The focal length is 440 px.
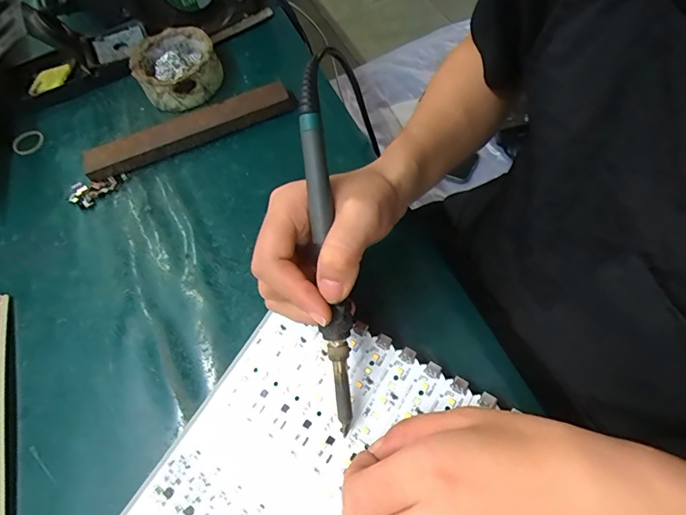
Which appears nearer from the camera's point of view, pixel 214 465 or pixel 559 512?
pixel 559 512

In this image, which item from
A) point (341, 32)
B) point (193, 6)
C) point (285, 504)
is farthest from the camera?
point (341, 32)

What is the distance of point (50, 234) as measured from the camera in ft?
1.274

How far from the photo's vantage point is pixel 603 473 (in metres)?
0.170

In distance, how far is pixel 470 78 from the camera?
35.5 centimetres

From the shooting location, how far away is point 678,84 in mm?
192

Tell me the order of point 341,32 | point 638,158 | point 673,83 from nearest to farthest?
point 673,83 < point 638,158 < point 341,32

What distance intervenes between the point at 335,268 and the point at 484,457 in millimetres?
104

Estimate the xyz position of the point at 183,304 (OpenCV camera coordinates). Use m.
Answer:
(-0.120, 0.035, 0.332)

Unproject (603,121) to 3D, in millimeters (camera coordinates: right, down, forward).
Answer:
(135, -71, 228)

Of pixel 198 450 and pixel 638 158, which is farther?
pixel 198 450

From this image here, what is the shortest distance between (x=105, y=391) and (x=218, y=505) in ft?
0.393

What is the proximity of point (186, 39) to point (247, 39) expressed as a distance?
6.6cm

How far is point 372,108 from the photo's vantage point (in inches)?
34.95

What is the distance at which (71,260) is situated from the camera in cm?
36.8

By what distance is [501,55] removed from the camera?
1.058 feet

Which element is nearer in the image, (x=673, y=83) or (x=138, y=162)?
(x=673, y=83)

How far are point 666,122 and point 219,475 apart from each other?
0.299 m

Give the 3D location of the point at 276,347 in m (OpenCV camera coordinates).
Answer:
(-0.044, 0.059, 0.290)

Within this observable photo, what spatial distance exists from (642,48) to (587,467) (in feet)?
0.605

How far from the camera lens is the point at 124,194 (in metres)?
0.400

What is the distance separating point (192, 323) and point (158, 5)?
37.5 cm

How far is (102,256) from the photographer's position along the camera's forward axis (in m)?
0.364
